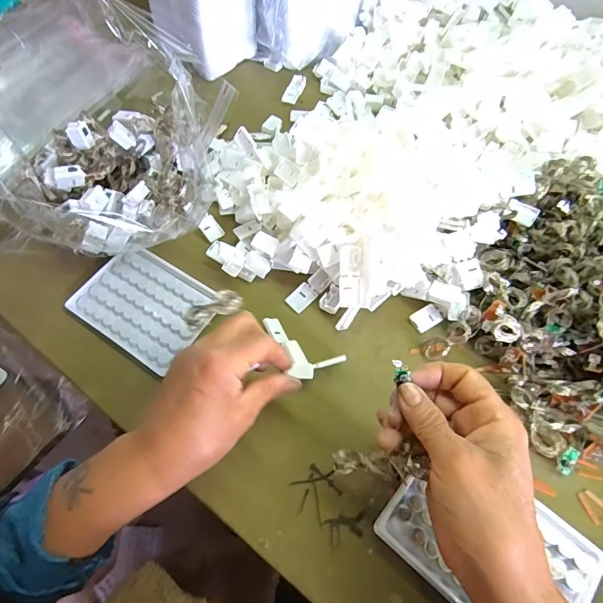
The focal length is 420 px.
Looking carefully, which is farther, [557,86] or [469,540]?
[557,86]

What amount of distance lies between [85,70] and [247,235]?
38.4cm

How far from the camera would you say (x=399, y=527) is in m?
0.32

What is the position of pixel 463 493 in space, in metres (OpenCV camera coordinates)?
(0.085, 0.101, 0.238)

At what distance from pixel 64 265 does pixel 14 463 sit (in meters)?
0.19

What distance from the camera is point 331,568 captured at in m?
0.32

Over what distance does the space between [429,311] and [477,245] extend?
0.264ft

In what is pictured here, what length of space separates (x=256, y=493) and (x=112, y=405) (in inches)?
5.53

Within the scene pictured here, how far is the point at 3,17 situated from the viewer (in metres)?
0.58

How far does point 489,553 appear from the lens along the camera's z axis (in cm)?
23.0

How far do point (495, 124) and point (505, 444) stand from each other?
15.76 inches

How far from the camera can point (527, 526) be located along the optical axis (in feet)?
0.77

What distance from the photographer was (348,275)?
0.39 metres

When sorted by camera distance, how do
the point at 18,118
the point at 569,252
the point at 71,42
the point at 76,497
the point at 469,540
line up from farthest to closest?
the point at 71,42
the point at 18,118
the point at 569,252
the point at 76,497
the point at 469,540

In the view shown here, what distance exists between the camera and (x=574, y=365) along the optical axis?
15.29 inches

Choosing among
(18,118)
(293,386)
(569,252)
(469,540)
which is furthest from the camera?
(18,118)

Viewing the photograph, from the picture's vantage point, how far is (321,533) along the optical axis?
1.076ft

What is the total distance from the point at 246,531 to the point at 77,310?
0.25 metres

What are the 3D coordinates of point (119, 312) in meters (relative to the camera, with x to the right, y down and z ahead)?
(-0.177, 0.010, 0.397)

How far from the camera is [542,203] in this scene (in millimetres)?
435

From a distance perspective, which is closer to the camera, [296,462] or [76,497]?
[76,497]

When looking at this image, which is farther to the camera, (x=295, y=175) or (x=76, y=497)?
(x=295, y=175)

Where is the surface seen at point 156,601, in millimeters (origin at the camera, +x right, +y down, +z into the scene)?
(-129, 264, 381)
